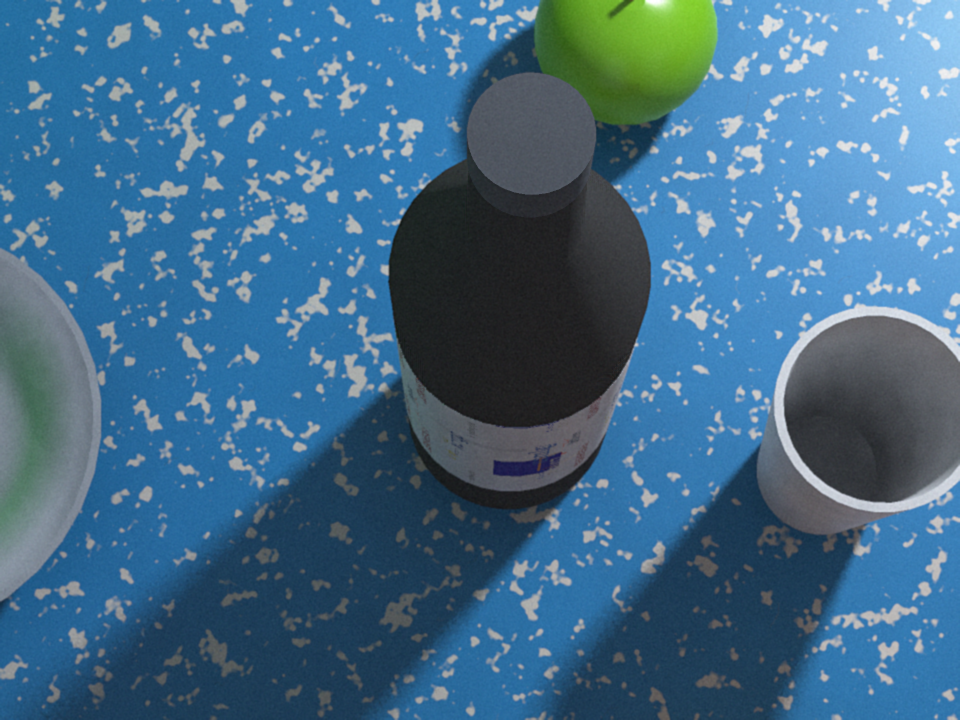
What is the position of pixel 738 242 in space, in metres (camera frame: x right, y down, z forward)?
(0.100, -0.046, 0.766)

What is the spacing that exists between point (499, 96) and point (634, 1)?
27.5cm

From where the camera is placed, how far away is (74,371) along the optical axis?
730 mm

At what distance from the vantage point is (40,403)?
2.432ft

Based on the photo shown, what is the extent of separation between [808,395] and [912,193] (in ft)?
0.353

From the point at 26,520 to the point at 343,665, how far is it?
0.128 meters

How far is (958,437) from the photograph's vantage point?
649 millimetres

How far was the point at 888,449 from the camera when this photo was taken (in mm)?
725

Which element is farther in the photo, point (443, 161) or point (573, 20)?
point (443, 161)

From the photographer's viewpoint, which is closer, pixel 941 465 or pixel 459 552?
pixel 941 465

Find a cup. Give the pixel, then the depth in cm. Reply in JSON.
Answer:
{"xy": [862, 421], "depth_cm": 73.5}

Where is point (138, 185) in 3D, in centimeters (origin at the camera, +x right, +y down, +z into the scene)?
(-13.3, -6.8, 77.1)

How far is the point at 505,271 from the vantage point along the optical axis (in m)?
0.515

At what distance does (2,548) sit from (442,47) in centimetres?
25.8

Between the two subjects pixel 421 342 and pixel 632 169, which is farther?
pixel 632 169

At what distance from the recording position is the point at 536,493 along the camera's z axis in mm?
714

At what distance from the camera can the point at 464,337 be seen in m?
0.544

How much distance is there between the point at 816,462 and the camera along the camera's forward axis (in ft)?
2.433
